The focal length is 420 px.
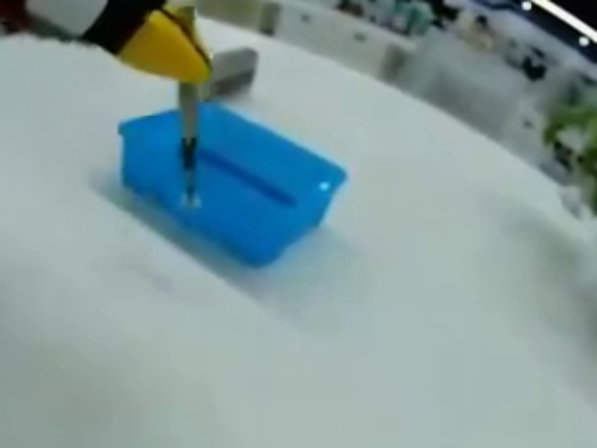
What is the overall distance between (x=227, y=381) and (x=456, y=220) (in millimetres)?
380

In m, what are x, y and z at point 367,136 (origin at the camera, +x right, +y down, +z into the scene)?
(0.108, -0.134, 0.634)

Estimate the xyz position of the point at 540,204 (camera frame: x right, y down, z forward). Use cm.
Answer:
(47.3, -5.0, 72.4)

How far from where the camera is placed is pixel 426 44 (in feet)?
4.96

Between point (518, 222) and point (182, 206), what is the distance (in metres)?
0.51

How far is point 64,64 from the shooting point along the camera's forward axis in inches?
22.09

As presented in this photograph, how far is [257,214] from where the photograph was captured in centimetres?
28.9

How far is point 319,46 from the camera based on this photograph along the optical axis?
8.620 ft

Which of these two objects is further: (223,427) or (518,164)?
(518,164)

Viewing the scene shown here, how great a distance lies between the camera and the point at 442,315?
33.9 centimetres

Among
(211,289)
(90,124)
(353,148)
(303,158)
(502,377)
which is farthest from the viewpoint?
(353,148)

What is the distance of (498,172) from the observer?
0.77 metres

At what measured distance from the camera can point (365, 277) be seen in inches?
13.54

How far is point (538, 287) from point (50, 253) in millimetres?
505

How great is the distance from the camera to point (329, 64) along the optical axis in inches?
40.06

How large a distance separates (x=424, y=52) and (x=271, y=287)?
1509mm

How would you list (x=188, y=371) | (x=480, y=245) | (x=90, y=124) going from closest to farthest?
1. (x=188, y=371)
2. (x=90, y=124)
3. (x=480, y=245)

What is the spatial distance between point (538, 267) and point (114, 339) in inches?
19.88

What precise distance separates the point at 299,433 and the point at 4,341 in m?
0.17

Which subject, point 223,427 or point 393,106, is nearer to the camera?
point 223,427

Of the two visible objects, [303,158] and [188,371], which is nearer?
[188,371]

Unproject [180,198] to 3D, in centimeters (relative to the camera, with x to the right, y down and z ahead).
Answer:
(-9.3, -2.1, 32.3)

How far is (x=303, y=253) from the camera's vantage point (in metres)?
0.34
